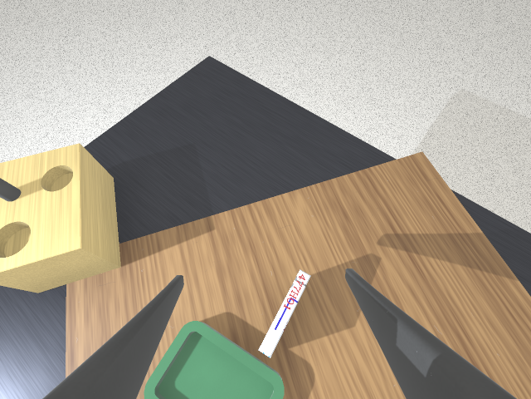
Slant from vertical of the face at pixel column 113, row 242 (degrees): 0°
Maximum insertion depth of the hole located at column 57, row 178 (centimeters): 1.2 cm
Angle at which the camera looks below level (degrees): 63°
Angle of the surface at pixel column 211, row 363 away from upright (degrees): 90°
